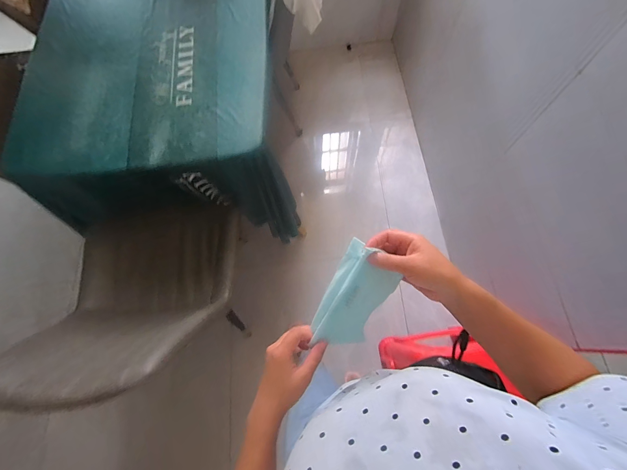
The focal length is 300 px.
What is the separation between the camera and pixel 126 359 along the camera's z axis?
0.594 metres

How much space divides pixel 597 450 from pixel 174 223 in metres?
1.100

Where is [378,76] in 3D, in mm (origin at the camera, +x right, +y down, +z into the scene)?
(369, -894, 1685)

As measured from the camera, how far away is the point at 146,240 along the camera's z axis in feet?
3.418

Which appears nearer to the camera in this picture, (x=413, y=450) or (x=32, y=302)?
(x=413, y=450)

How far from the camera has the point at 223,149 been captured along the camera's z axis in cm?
83.7

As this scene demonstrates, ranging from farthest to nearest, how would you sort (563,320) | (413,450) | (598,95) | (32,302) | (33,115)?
(32,302) > (33,115) > (563,320) > (598,95) > (413,450)

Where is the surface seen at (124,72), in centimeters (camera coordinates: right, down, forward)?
(-60.8, -52.3, 95.7)

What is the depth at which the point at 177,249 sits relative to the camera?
105.0cm

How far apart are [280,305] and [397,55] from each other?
65.29 inches

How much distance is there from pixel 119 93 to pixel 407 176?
4.303 ft

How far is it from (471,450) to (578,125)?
0.775m

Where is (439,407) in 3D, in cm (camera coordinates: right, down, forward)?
(11.2, 15.3, 26.5)

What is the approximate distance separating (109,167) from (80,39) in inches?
23.72

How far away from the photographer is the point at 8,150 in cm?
89.1

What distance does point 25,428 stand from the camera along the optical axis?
126.7 cm

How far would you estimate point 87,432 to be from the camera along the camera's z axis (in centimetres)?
127.0

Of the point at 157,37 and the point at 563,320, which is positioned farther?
the point at 157,37

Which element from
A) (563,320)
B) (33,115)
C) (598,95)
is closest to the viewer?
(598,95)

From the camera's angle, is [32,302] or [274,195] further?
[32,302]

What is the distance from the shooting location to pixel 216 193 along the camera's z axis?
104.7 cm

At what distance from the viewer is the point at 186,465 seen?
1.271m

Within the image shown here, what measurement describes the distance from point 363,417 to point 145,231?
3.304 ft
